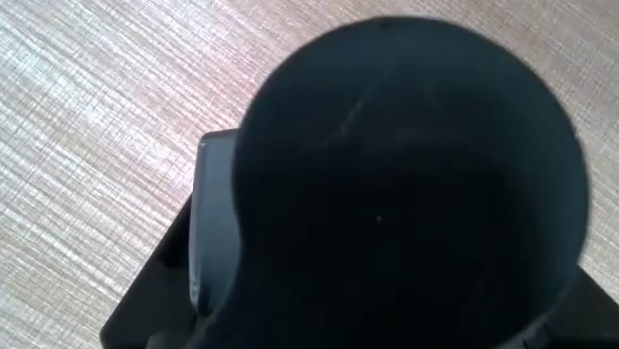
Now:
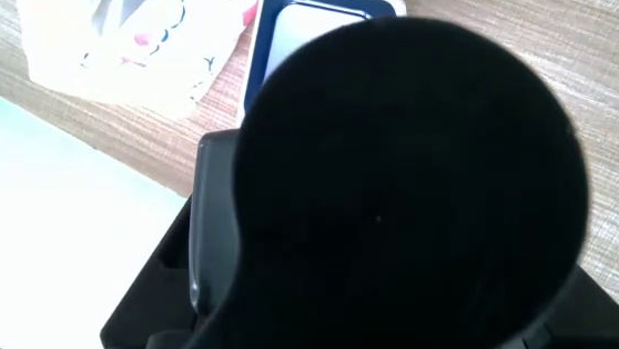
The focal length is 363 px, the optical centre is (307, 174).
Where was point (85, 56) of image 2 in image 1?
out of view
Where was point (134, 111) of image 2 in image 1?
out of view
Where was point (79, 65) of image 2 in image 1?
out of view
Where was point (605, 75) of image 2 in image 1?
out of view
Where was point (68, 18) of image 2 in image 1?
out of view
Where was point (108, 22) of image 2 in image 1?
out of view
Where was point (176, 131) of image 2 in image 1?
out of view
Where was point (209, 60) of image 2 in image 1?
out of view
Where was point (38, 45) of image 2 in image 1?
out of view
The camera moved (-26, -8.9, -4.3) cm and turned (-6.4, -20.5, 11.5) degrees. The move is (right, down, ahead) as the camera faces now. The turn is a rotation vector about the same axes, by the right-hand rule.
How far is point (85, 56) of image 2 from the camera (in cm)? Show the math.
Same point in image 1: out of view, so can't triangulate
Depth ≈ 26.1 cm
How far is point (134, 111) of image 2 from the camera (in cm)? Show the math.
Same point in image 1: out of view, so can't triangulate
Depth ≈ 33.5 cm
